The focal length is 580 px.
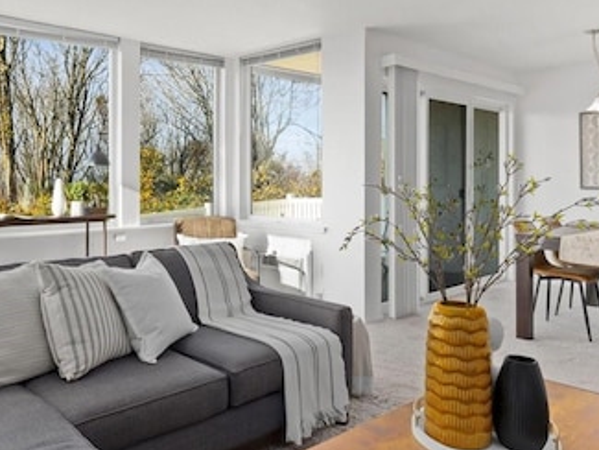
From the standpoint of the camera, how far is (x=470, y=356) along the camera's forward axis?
5.53 feet

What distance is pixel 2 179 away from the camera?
4153 mm

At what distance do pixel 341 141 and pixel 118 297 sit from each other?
2.84 m

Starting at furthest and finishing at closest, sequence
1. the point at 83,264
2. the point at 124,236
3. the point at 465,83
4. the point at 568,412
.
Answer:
1. the point at 465,83
2. the point at 124,236
3. the point at 83,264
4. the point at 568,412

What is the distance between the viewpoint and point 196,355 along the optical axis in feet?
8.15

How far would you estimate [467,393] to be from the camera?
5.54ft

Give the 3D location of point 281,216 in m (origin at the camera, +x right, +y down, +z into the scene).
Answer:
(-0.20, -0.09, 5.67)

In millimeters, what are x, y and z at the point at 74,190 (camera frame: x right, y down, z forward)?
(-1794, -269, 4431)

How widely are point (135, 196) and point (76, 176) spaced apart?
574 mm

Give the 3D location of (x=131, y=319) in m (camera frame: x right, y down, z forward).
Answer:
(-0.70, 0.39, 2.40)

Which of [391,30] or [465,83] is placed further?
[465,83]

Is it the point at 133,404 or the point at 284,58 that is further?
the point at 284,58

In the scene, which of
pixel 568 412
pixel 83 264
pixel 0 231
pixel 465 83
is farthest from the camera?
pixel 465 83

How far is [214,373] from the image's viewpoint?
2308 mm

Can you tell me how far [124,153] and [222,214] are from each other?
1.34m

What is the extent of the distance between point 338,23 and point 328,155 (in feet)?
3.54

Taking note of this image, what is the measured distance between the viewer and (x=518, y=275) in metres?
4.59

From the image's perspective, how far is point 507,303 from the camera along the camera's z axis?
568 cm

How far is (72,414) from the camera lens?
188 cm

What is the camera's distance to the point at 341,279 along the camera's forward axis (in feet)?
16.2

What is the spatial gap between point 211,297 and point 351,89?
2.44 m

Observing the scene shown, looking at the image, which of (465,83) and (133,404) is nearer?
(133,404)

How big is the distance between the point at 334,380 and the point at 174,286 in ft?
2.74
